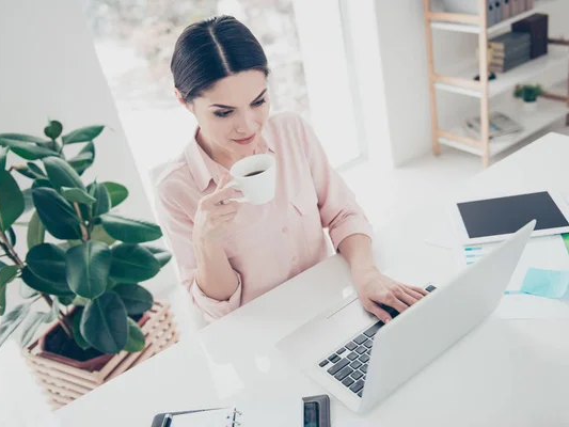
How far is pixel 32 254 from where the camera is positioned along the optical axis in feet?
4.70

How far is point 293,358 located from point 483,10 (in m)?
2.16

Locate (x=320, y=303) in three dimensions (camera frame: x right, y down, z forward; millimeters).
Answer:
(78, 193, 1135)

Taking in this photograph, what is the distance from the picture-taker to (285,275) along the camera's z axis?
1340 millimetres

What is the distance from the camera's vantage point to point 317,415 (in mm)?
872

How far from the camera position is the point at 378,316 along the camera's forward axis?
3.44 feet

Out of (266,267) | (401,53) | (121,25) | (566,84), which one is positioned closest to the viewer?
(266,267)

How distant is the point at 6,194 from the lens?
142cm

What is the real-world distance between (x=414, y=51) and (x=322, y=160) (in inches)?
75.7

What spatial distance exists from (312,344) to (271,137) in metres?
0.55

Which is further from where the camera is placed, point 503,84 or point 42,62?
point 503,84

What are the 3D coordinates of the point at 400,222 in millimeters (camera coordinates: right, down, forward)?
(295, 23, 1341)

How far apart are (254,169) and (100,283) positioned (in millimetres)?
586

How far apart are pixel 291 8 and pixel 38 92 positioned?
1.54 metres

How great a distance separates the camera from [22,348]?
164 centimetres

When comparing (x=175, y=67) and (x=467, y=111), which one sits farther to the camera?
(x=467, y=111)

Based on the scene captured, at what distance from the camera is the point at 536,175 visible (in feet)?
4.58

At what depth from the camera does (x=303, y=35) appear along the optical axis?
3.07m

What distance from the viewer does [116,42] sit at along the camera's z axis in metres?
2.41

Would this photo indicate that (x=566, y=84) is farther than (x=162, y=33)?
Yes

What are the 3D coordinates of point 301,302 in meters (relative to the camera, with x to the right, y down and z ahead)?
(0.04, 0.19, 1.15)

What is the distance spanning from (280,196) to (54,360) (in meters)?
0.91

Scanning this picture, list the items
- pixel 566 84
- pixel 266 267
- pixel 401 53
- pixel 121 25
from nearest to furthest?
pixel 266 267 < pixel 121 25 < pixel 401 53 < pixel 566 84
